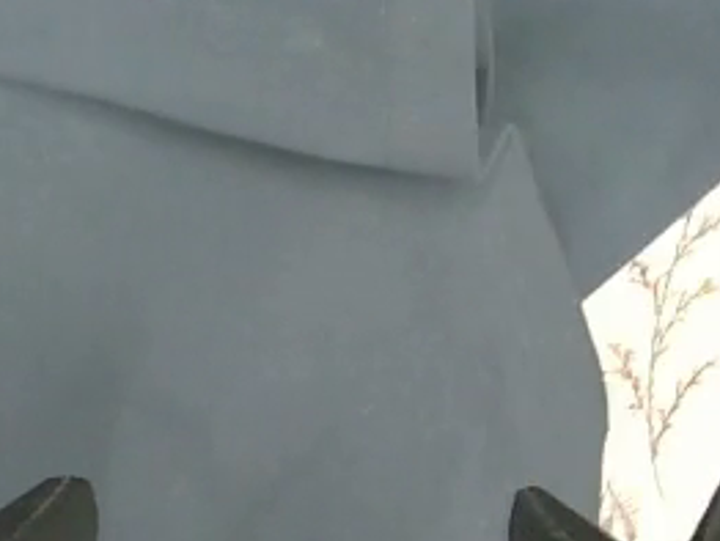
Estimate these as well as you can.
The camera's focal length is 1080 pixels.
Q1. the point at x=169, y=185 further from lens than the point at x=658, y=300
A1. no

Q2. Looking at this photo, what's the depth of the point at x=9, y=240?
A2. 263 mm

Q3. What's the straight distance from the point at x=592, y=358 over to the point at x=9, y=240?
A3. 155 mm

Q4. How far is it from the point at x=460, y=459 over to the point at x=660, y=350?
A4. 76 mm

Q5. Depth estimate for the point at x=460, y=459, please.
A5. 288 mm

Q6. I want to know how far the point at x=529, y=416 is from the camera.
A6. 291 mm

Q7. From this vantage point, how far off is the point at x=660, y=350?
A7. 322 mm

